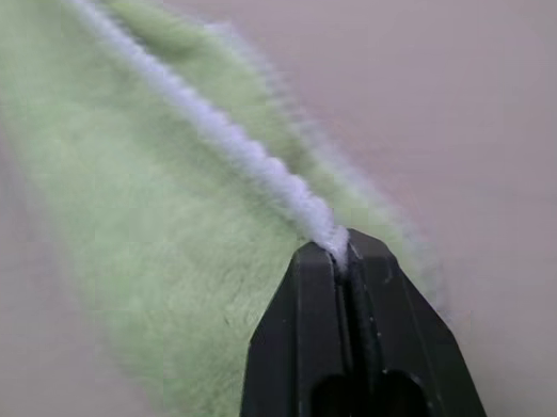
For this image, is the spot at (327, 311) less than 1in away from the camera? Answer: nope
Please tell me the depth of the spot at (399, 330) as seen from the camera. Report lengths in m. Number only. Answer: 0.062
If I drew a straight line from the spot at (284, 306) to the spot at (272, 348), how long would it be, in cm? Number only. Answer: 0.9
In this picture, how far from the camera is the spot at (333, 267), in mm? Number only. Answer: 78
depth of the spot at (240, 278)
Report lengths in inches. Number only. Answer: 4.2
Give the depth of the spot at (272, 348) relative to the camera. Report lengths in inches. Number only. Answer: 2.5
